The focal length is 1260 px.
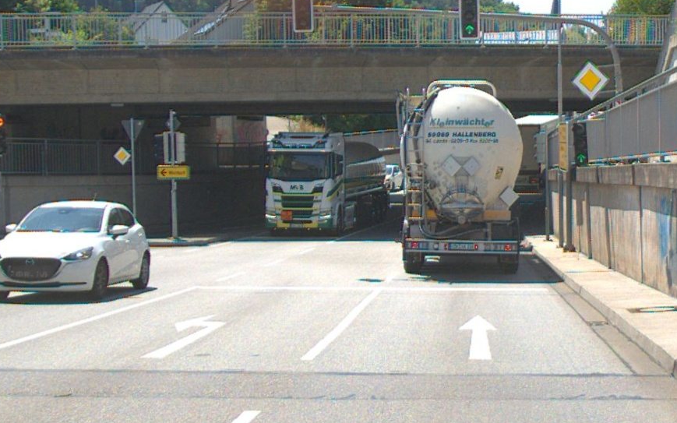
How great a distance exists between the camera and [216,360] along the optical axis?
41.4 feet

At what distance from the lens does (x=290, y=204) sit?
149 feet

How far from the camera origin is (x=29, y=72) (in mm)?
47472

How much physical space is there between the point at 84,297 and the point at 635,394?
12.6 meters

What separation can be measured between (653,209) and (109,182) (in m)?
32.9

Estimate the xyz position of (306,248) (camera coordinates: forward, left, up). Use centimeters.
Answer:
(3795, 93, -107)

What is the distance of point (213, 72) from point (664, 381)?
38.3 m

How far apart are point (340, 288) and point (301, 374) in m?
11.1

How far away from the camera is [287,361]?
12.4 m

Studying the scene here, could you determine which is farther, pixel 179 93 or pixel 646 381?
pixel 179 93

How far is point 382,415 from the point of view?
9.21 meters

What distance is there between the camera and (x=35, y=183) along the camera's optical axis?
47073 mm

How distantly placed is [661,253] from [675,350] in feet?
25.1

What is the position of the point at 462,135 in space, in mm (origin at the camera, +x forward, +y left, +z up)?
(24689, -2440, 1436)

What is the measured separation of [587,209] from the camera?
97.9 feet

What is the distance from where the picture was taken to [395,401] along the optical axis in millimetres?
9972

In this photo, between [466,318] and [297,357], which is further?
[466,318]

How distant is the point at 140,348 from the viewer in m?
13.7

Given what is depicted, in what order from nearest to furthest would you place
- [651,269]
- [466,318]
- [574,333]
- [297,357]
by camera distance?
[297,357] < [574,333] < [466,318] < [651,269]

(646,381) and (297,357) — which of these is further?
(297,357)

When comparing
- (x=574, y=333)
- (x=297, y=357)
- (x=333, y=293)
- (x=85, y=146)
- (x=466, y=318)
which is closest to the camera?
(x=297, y=357)

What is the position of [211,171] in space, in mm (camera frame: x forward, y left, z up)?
(57244, 5587, 1691)

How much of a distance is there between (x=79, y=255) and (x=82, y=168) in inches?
1514
